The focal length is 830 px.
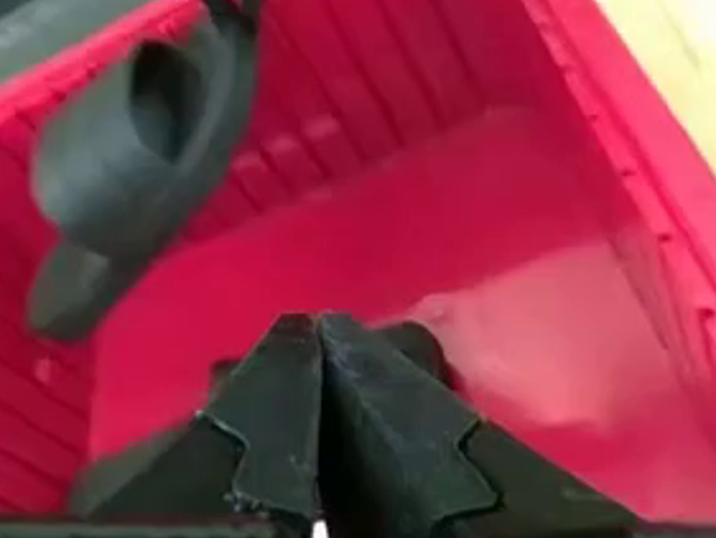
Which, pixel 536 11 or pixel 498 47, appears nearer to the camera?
pixel 536 11

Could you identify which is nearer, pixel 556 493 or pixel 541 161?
pixel 556 493

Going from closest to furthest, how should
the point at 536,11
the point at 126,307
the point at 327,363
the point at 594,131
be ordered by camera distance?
the point at 327,363 → the point at 594,131 → the point at 536,11 → the point at 126,307

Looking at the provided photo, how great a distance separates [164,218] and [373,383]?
347 millimetres

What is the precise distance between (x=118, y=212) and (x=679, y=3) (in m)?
0.44

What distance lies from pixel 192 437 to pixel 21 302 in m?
0.58

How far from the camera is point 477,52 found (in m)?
0.58

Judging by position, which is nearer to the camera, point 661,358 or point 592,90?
point 592,90

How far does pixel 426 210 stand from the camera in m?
0.61

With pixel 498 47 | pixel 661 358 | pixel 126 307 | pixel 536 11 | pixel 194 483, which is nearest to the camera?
pixel 194 483

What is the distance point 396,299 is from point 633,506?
0.20m

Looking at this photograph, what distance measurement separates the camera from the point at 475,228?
584 mm

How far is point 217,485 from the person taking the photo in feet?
0.20

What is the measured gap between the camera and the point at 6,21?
3.55 m

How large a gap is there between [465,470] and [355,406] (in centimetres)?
1.5

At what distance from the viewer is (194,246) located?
2.255ft

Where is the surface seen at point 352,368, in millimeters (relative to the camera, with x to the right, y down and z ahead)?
(-1, 10, 87)

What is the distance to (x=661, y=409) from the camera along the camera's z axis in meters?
0.47

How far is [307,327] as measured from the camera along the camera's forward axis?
0.326 feet

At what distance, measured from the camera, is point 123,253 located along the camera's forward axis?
1.422 feet

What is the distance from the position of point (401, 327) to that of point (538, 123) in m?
0.19

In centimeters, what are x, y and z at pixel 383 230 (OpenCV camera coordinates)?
(1.6, -2.9, 61.6)

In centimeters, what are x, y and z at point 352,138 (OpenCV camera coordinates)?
(-0.6, -9.9, 62.6)
